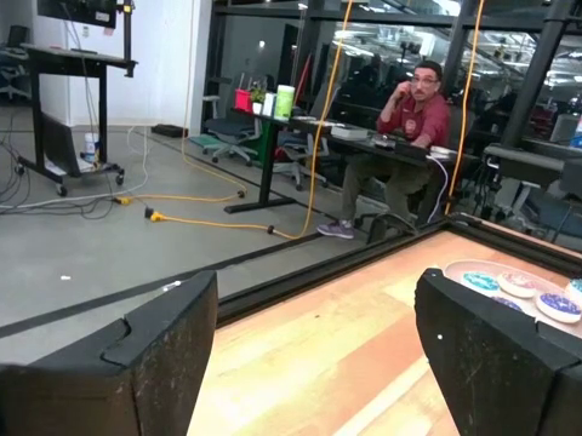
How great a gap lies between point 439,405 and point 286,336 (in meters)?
0.148

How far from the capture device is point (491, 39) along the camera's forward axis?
3.075 metres

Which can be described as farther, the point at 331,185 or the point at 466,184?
the point at 331,185

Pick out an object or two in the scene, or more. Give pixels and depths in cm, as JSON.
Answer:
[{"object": "person", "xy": [415, 115], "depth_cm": 222.3}]

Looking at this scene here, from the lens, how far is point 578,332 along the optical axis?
47.7 centimetres

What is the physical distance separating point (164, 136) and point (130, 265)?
8.662ft

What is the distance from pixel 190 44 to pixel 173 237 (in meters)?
2.501

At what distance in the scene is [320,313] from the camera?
0.434 metres

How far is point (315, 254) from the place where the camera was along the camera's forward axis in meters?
2.393

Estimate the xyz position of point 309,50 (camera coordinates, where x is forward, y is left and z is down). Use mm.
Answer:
(3497, -165, -1490)

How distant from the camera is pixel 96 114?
309.3 cm

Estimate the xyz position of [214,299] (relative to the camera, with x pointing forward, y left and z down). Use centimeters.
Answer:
(9.8, 1.9, 2.1)

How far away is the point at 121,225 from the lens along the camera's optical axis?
2318mm

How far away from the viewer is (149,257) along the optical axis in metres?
2.038

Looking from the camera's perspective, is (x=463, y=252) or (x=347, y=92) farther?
(x=347, y=92)

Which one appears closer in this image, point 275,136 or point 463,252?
point 463,252

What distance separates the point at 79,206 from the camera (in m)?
2.480

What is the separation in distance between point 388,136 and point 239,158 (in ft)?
6.809
